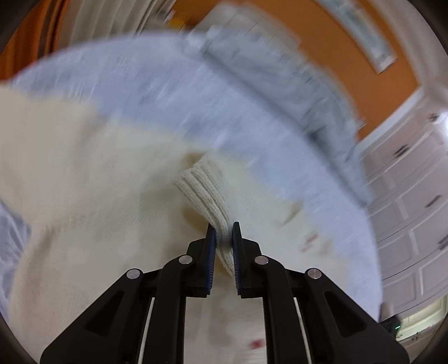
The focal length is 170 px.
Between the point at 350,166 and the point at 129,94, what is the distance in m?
1.241

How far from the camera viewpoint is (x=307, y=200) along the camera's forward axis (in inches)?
15.62

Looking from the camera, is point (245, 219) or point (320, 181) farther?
point (320, 181)

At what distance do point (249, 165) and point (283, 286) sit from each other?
276 millimetres

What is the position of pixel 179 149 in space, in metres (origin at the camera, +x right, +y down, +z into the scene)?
(-0.062, -0.047, 0.241)

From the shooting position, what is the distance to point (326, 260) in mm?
310

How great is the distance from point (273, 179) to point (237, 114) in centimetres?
19.7

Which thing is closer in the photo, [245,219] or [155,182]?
[155,182]

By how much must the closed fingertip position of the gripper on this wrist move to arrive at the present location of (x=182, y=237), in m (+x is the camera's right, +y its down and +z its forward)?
(-0.043, 0.023, 0.043)

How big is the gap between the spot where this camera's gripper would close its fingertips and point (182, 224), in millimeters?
69

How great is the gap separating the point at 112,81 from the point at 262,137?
0.375 metres

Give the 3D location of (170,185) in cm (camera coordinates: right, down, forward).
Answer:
(-6.2, 0.4, 20.0)

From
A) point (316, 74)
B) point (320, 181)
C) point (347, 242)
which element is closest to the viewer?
point (347, 242)

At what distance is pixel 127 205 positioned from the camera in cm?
15.6

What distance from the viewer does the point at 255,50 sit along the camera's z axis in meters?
0.732

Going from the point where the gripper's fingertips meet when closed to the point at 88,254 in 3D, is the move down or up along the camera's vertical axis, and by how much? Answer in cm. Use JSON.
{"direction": "down", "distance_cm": 2.8}

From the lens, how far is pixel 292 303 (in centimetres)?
4.9

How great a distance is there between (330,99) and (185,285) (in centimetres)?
156.4

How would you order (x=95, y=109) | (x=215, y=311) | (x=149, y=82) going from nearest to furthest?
(x=215, y=311) → (x=95, y=109) → (x=149, y=82)

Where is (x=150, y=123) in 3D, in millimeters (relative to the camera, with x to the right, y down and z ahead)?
(-108, -88, 233)

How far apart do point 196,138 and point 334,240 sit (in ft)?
1.421

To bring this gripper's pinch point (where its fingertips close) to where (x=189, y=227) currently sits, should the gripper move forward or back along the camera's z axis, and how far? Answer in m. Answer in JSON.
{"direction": "forward", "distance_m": 0.054}

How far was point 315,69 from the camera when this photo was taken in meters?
1.165

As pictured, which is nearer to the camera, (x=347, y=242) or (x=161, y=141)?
(x=161, y=141)

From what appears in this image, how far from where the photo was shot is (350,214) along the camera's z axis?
0.627 m

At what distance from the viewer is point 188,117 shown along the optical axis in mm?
295

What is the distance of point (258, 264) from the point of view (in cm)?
7.3
